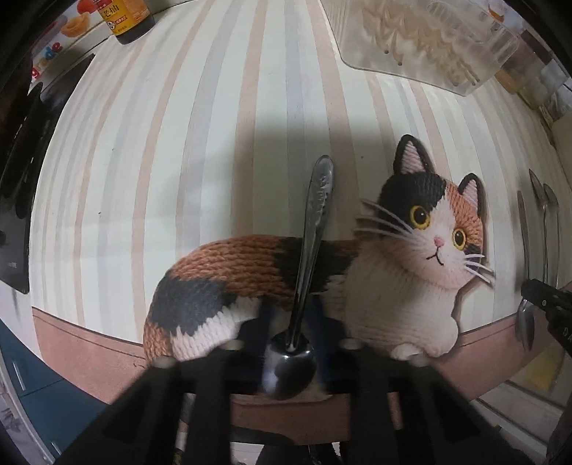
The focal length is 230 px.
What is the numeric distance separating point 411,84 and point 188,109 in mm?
195

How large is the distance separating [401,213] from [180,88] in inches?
8.08

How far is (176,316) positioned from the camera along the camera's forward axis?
0.419ft

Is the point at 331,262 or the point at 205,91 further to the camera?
the point at 205,91

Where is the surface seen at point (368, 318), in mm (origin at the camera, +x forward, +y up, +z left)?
(125, -53, -51)

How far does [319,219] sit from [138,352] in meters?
0.16

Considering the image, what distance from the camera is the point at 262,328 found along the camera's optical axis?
9.0 centimetres

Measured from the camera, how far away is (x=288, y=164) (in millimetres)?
139

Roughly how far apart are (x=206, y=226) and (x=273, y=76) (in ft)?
0.42

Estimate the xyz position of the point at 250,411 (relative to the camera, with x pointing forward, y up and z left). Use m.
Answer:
(0.117, -0.121, 0.025)

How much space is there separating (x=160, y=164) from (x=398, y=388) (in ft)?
0.63

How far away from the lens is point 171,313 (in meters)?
0.13

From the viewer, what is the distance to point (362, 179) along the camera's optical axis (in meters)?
0.14

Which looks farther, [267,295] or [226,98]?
[226,98]

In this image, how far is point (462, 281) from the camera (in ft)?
0.41

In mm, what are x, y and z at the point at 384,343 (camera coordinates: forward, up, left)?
(122, -71, -63)

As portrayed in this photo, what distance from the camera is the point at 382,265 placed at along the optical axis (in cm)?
12.9

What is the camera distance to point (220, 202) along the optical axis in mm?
137

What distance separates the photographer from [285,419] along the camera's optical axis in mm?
116

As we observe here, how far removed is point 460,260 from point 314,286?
4.40 inches
